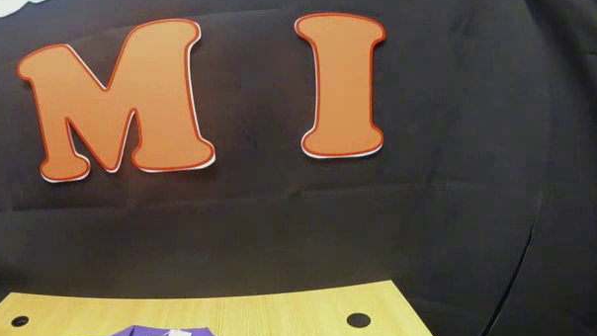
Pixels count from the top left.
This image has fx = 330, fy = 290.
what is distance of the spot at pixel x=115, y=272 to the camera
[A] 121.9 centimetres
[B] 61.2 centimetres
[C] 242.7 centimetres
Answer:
B
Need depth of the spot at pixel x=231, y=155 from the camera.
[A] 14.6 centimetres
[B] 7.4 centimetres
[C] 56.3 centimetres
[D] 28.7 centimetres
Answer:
C
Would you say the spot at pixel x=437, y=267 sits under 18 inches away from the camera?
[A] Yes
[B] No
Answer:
B
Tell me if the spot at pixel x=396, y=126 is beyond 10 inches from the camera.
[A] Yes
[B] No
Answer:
A
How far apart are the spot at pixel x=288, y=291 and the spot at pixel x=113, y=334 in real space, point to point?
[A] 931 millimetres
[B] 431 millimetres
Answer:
B
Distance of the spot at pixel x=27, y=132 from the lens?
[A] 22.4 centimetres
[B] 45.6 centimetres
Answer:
B
